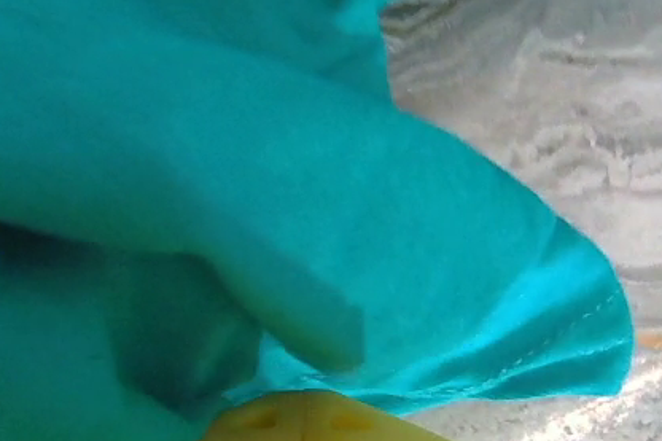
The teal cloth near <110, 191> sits 0.048 meters from the gripper's fingertips.
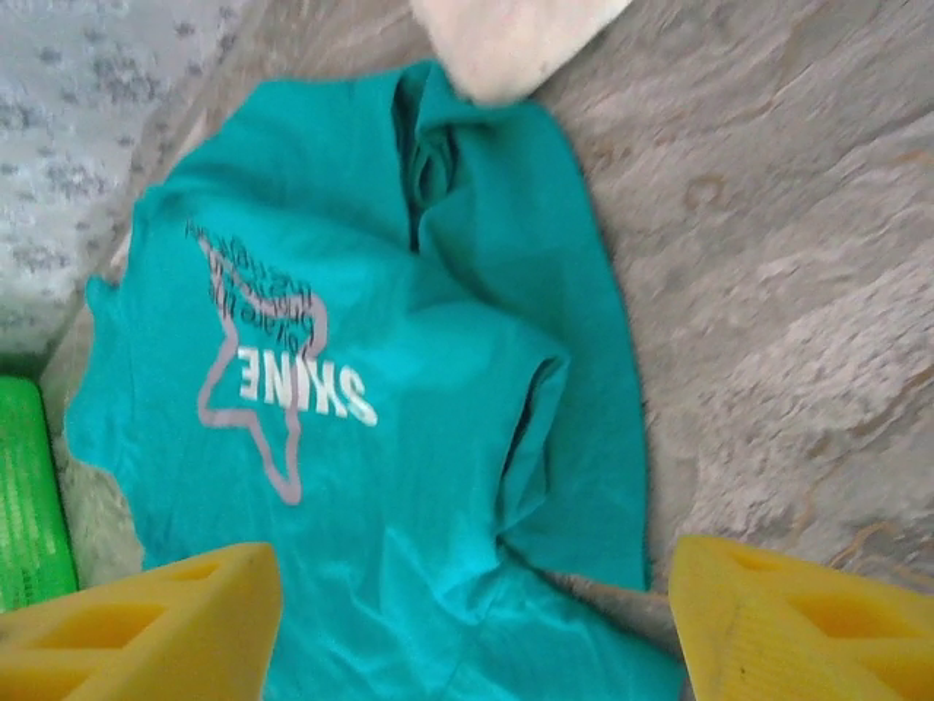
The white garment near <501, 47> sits 0.205 meters from the gripper's fingertips.
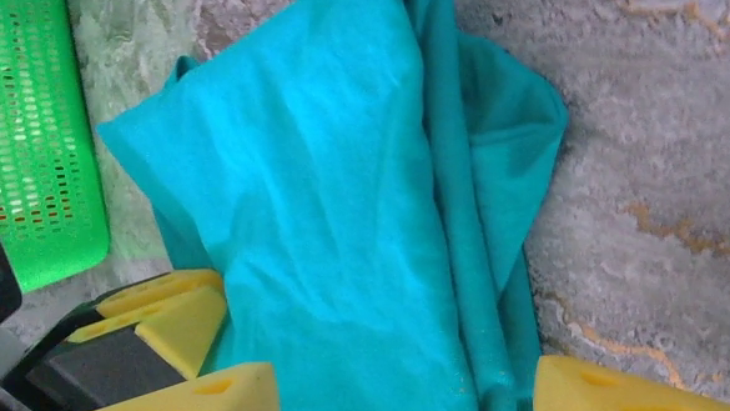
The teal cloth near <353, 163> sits 0.056 meters from the gripper's fingertips.
